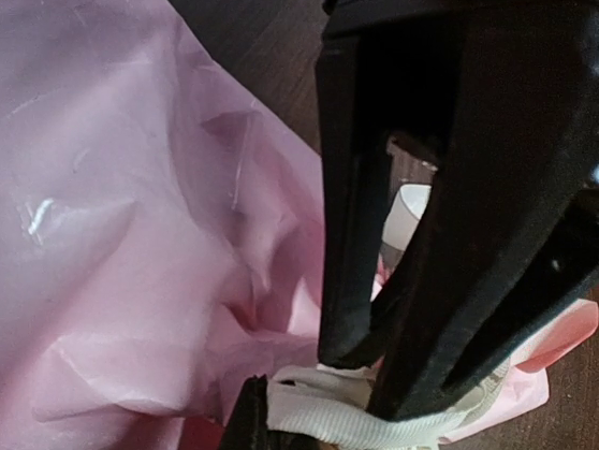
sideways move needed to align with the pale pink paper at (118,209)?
3.0 cm left.

